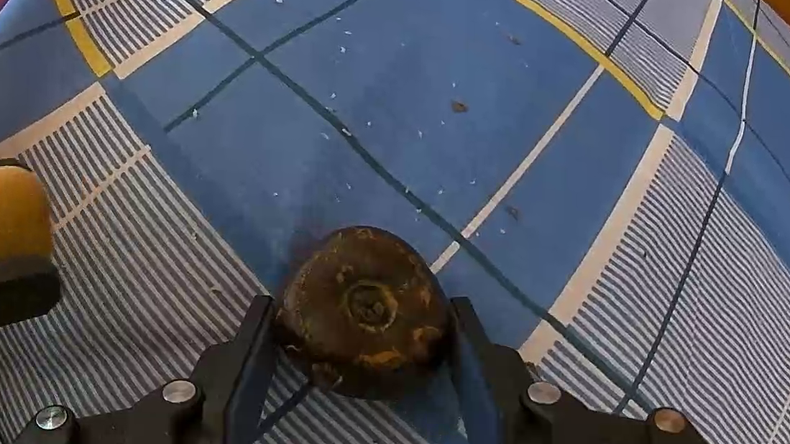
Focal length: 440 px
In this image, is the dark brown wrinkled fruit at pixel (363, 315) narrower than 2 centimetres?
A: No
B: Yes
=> A
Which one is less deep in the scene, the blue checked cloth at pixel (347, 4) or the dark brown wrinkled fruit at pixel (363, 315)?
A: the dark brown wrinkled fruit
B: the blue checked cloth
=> A
